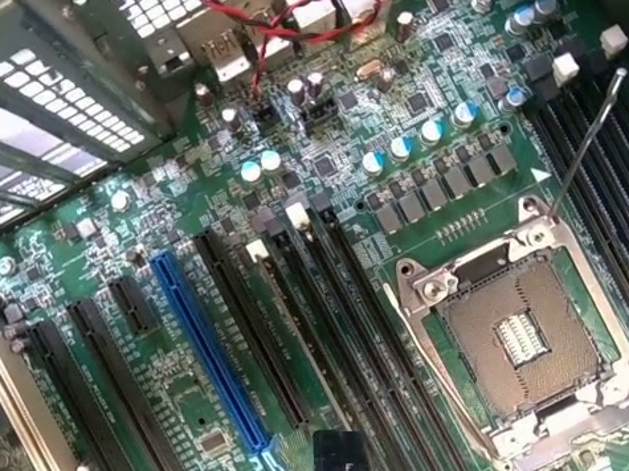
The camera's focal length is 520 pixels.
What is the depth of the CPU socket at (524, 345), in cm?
20.5
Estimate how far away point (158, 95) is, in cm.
21.4
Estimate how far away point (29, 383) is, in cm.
22.2
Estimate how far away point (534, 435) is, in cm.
21.0
